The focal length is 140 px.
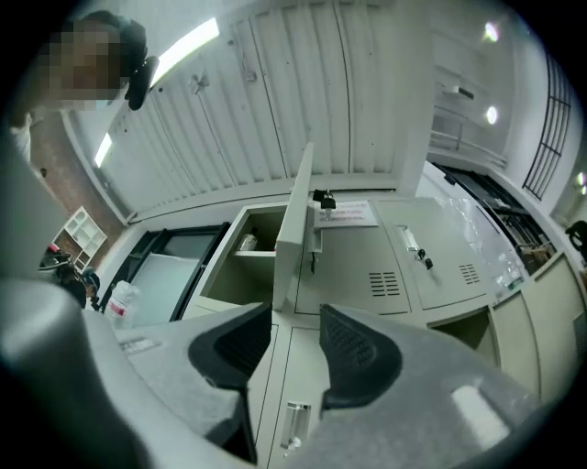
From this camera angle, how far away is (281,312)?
0.30 meters

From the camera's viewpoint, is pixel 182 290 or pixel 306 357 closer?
pixel 306 357

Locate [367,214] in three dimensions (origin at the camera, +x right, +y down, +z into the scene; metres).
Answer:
(0.267, -0.077, 0.468)

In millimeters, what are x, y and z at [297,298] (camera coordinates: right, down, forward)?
(9, 150, 316)

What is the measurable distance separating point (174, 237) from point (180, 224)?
0.38 metres

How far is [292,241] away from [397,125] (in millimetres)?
1712

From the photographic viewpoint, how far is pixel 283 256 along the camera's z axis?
5.28 inches

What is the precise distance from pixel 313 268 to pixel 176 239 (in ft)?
9.69

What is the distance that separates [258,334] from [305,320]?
8.94 inches

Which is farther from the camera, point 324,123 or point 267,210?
point 324,123

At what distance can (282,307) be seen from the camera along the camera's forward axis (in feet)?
0.95

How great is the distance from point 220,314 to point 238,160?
1.87 m

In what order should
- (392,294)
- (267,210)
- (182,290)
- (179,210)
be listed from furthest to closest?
(179,210)
(182,290)
(267,210)
(392,294)

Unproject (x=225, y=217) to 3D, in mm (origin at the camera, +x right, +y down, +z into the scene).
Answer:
(-978, -261, 1852)

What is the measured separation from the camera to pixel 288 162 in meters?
1.50

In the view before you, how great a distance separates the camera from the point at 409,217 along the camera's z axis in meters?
0.42

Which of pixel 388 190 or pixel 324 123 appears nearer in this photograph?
pixel 324 123

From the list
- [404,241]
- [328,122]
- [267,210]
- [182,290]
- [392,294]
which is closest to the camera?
[392,294]

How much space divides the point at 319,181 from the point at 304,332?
4.952 ft

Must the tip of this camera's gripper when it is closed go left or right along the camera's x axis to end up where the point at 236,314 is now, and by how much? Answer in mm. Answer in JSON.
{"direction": "left", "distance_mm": 31}

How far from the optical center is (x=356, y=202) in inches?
20.81

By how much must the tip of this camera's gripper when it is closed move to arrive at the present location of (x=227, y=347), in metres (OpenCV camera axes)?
(-0.029, 0.008, -0.047)

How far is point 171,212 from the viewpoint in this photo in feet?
6.69

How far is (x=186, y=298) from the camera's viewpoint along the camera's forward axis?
3.722 ft

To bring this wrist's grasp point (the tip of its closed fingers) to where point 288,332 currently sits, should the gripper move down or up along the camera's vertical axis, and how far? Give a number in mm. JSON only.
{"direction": "down", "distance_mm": 155}

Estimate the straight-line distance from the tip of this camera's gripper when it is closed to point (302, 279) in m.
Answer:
0.25

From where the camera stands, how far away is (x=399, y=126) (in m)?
0.94
